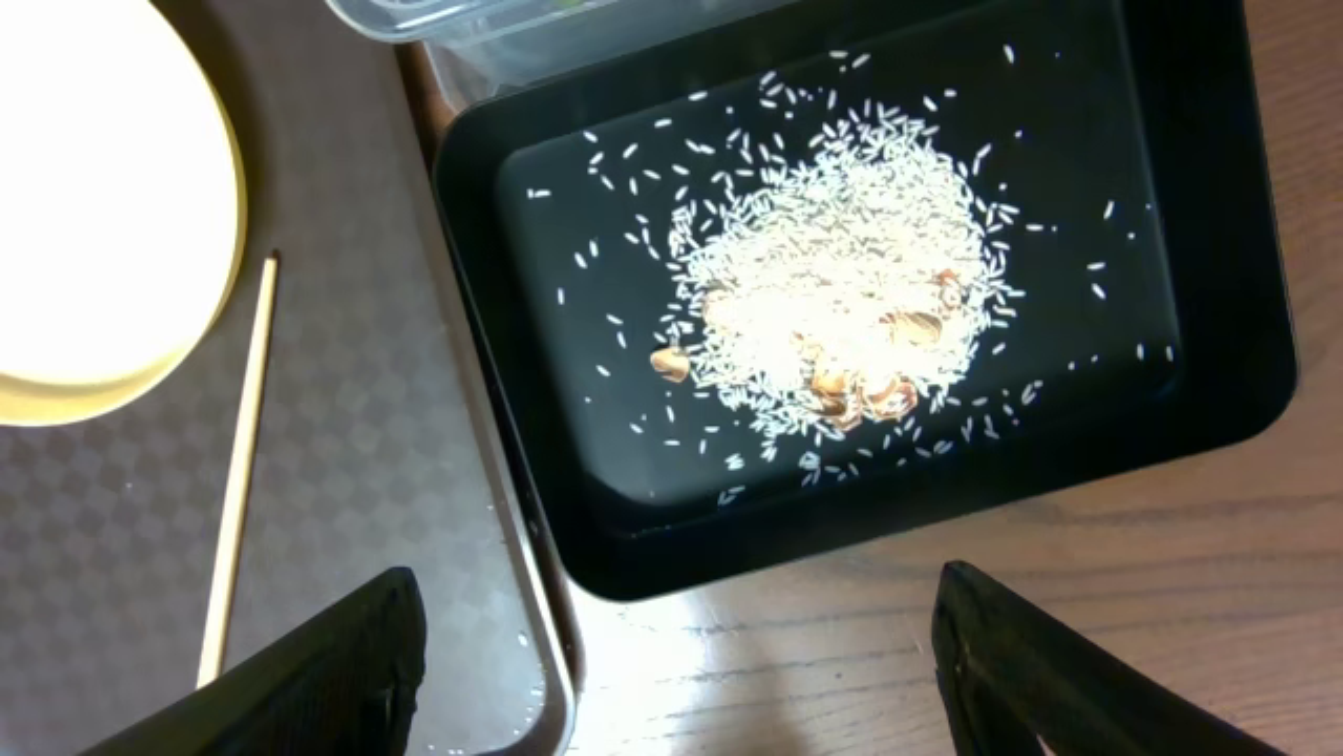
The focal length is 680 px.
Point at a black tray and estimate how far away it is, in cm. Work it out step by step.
Location: (1121, 91)
Edge pixels: (485, 363), (1264, 157)
Span in the image = sqrt((1264 - 485)**2 + (363 - 157)**2) = 806 px
True span ~ 27.9 cm
Depth = focal length * true span / span in the image = 680 * 27.9 / 806 = 23.5 cm
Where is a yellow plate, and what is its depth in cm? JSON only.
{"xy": [122, 202], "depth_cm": 27.2}
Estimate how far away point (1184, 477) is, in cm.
28.6
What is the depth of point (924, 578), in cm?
29.6
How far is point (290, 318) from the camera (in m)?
0.28
